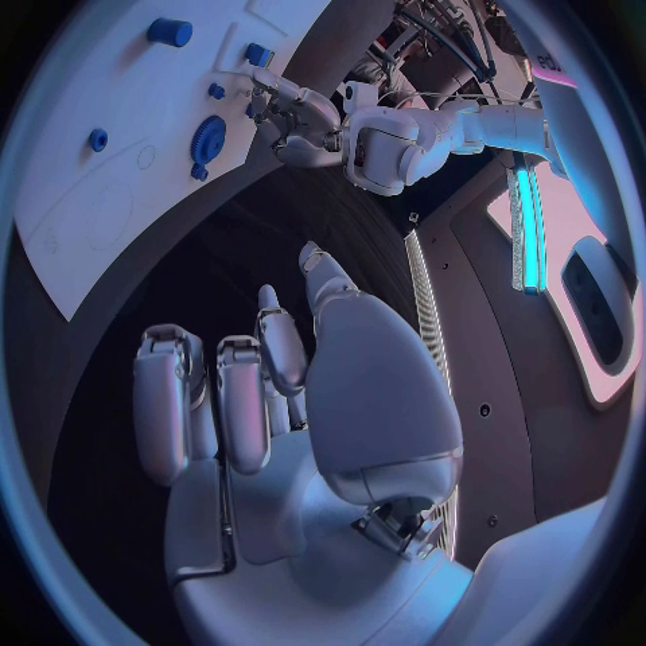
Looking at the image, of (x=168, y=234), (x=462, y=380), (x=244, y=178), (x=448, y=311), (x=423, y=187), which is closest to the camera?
(x=168, y=234)

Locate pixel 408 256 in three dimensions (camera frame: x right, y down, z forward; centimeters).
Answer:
(132.6, -78.4, 240.7)

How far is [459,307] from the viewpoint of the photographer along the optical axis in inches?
54.77

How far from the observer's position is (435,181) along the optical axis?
203.1 cm

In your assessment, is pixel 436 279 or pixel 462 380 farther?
pixel 436 279

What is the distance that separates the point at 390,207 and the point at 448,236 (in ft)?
3.311

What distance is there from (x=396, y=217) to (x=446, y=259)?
1.139 metres

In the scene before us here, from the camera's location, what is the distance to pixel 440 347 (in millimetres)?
1412

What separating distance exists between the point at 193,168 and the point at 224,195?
18.6 centimetres

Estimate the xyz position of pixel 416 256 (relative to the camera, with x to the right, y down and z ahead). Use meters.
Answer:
(1.365, -0.741, 2.240)

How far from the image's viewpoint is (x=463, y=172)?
5.841 feet

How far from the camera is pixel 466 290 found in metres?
1.387

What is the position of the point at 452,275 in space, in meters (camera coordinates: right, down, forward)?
(1.431, -0.406, 1.591)

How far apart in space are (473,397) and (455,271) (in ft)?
3.622

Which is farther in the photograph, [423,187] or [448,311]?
[423,187]

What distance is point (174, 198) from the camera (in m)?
0.198

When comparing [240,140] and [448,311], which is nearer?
[240,140]

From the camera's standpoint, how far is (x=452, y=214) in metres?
1.901

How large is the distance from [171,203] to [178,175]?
0.132 ft

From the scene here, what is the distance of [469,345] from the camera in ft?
3.883

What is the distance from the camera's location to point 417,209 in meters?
2.381

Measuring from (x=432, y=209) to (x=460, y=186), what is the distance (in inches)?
21.78

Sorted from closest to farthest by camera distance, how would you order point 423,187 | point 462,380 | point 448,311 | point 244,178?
1. point 244,178
2. point 462,380
3. point 448,311
4. point 423,187
